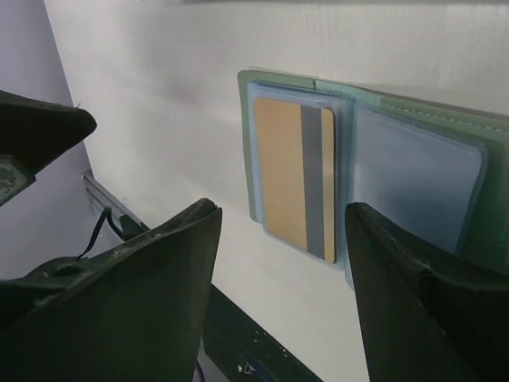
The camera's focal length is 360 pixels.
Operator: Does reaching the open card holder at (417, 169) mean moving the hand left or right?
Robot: right
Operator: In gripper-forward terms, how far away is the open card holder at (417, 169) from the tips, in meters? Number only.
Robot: 0.009
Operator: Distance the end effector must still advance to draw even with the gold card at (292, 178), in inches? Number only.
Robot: 1.5
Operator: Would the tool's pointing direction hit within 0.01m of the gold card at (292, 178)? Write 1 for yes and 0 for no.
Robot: 0
